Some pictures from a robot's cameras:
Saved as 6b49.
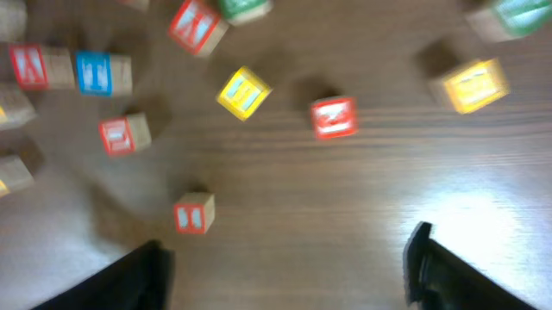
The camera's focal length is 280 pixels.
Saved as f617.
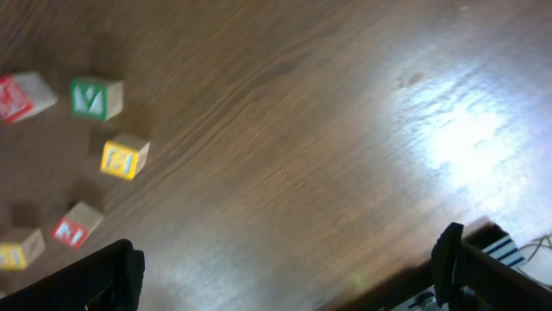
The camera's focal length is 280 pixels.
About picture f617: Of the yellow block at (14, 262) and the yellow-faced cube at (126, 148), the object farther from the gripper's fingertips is the yellow block.
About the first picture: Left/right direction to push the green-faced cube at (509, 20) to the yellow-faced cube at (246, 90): left.
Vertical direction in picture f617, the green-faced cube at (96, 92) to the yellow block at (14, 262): down.
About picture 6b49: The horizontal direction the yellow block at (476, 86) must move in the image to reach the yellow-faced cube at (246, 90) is left.
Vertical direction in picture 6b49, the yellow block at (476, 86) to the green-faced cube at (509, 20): up.
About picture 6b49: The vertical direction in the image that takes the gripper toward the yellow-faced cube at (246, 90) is up.
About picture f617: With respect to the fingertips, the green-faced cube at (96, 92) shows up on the left side of the frame.
